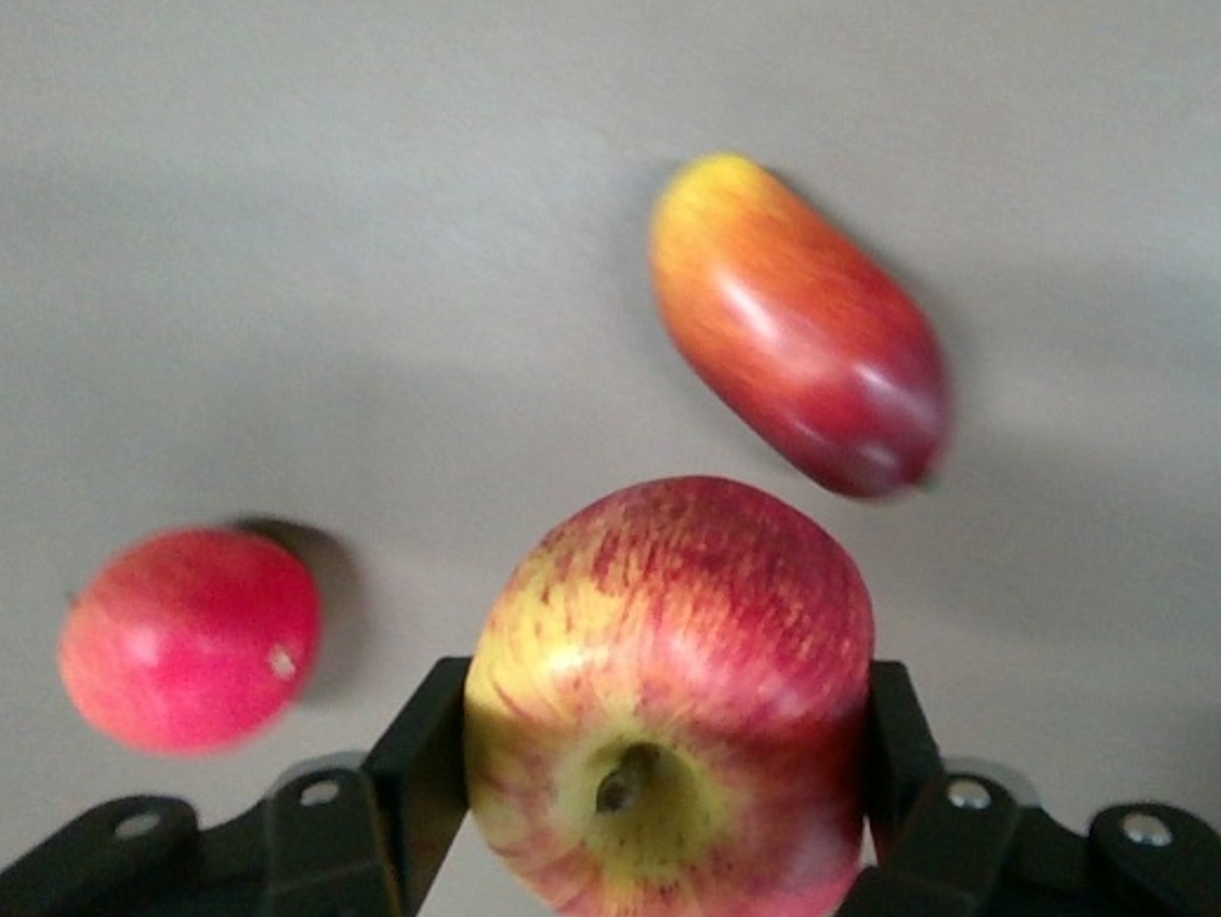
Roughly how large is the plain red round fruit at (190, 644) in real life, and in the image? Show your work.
Actual size: about 7.6 cm
Edges: (190, 526), (190, 755)
Apparent size = 755 - 526 = 229 px
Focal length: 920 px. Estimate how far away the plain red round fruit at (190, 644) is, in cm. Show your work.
Distance = focal length * actual size / apparent size = 920 * 7.6 / 229 = 30.5 cm
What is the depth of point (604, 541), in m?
0.141
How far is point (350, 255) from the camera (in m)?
0.329
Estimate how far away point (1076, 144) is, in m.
0.299
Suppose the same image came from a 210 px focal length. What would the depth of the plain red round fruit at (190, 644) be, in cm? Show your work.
Distance = focal length * actual size / apparent size = 210 * 7.6 / 229 = 7.0 cm
